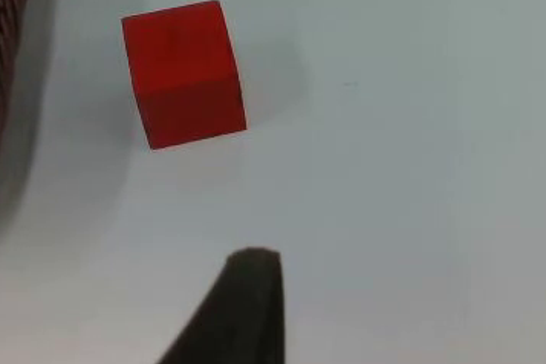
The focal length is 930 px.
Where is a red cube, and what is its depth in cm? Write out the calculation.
Position in the image: (179, 51)
Edge pixels: (171, 9), (197, 138)
Apparent size = √((197 − 171)² + (138 − 9)²) = 132 px
Actual size ≈ 6.5 cm
Depth = focal length × actual size / apparent size = 930 × 6.5 / 132 = 45.8 cm
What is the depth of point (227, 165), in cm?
45.6
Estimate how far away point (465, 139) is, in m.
0.46
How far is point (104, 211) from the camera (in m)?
0.44
